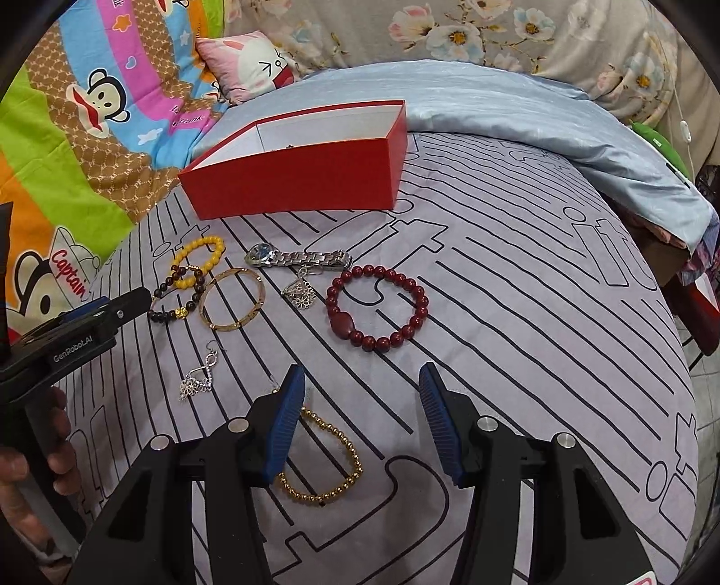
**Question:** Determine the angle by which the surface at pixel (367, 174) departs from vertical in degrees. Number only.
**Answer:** 1

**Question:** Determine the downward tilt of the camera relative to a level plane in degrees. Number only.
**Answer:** 49

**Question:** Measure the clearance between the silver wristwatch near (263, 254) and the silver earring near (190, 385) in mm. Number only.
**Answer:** 69

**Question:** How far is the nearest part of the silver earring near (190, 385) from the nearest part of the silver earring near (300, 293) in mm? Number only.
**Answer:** 58

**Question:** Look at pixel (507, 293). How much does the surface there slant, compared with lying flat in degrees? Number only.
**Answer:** 0

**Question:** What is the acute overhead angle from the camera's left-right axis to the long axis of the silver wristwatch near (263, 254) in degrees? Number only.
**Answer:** 11

